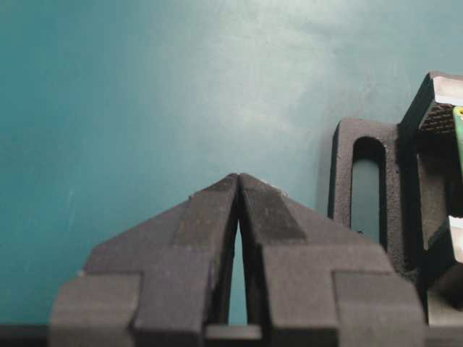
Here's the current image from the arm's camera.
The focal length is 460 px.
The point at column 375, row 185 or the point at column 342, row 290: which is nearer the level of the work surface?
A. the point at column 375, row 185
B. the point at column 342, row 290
A.
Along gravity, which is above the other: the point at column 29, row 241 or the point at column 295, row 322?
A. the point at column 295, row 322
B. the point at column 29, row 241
A.
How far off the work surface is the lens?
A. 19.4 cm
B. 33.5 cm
A.
